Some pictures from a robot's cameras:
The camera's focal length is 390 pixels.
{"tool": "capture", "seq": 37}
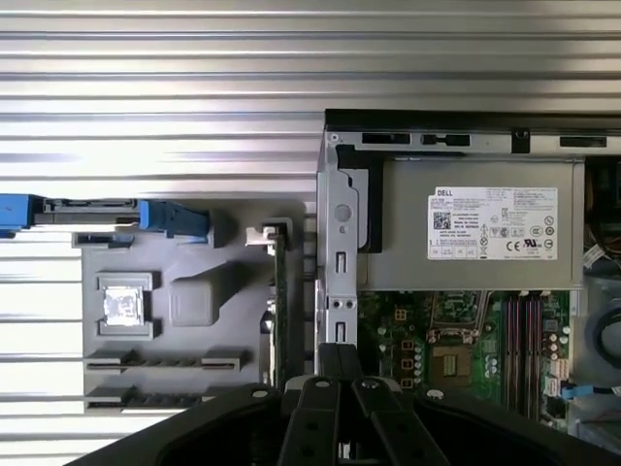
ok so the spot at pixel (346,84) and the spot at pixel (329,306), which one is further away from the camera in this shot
spot at pixel (346,84)
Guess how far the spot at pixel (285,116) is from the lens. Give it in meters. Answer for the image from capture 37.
0.376
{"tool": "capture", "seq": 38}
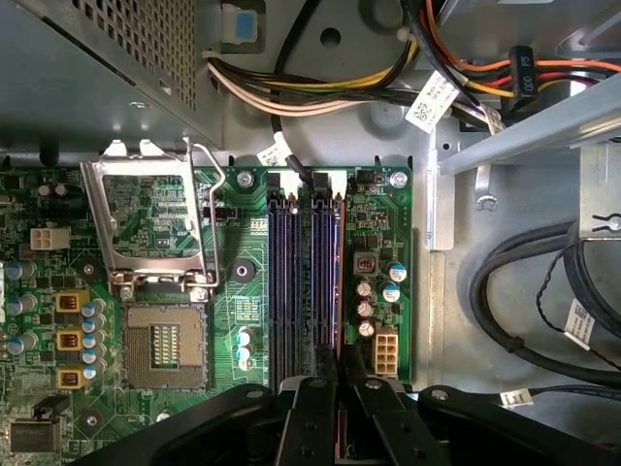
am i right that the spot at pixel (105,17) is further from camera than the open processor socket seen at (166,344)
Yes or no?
No.
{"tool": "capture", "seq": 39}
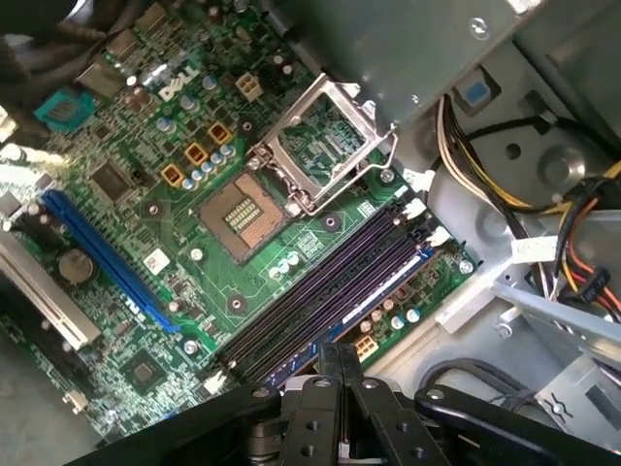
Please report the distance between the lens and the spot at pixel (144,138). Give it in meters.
0.226
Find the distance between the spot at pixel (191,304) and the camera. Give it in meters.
0.231
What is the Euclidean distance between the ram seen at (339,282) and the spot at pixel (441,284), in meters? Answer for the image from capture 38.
0.060
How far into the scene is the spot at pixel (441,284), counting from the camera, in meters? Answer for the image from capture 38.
0.196
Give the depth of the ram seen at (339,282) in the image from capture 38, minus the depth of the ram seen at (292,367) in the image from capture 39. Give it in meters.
-0.041
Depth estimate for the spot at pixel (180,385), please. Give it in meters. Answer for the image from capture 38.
0.184
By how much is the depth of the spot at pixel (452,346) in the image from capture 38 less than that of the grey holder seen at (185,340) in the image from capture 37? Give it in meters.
0.172
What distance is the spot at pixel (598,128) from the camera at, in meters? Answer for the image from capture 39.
0.226
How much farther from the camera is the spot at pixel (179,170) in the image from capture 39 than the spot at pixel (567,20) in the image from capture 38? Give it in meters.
0.085
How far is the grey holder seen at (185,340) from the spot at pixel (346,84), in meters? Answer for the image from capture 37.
0.294
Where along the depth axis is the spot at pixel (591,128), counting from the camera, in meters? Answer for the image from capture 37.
0.213
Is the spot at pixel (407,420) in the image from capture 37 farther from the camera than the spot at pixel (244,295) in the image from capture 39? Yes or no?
No.
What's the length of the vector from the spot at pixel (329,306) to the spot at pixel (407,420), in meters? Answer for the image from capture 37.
0.120
